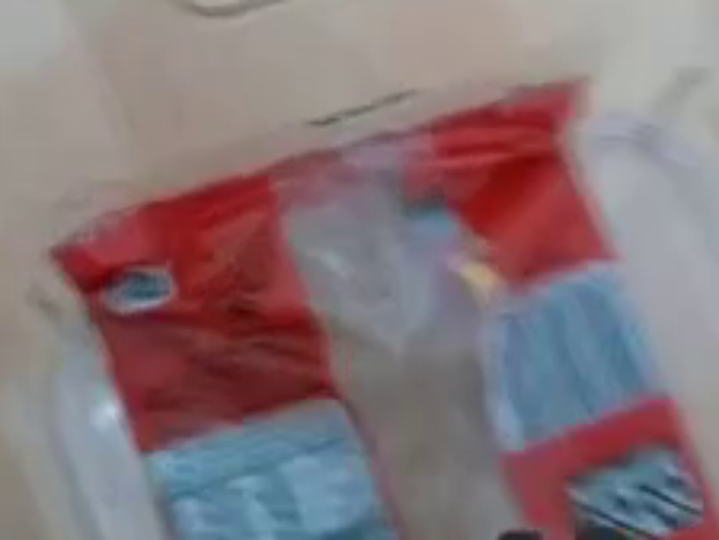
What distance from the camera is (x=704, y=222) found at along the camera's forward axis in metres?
0.219

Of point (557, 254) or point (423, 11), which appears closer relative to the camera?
point (557, 254)

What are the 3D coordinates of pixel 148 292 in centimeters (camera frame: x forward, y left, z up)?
(18.8, 3.7, -0.4)

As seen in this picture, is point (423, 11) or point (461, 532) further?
point (423, 11)

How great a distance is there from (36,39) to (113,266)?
0.193 feet

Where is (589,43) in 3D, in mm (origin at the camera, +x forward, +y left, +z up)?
(230, -51, 49)

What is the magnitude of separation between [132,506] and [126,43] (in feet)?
0.311

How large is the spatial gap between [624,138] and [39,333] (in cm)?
12.7

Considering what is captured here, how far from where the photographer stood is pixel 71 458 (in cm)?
19.8

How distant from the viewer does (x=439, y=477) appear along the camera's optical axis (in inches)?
7.06

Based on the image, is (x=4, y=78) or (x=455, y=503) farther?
(x=4, y=78)

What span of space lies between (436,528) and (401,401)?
0.077ft

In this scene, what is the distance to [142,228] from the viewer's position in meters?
0.193

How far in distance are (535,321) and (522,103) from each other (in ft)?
0.177

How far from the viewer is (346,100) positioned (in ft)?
0.731

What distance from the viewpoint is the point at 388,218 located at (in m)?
0.188

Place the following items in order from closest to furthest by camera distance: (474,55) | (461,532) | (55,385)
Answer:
(461,532), (55,385), (474,55)

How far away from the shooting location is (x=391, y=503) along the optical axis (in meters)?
0.179

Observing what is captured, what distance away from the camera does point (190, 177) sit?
21.6cm

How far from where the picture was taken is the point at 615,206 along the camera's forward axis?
0.219 m

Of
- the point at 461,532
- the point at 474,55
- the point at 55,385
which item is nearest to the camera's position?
the point at 461,532

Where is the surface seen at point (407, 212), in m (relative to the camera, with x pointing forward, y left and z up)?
(0.189, -0.009, 0.010)

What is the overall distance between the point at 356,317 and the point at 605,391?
0.156 ft
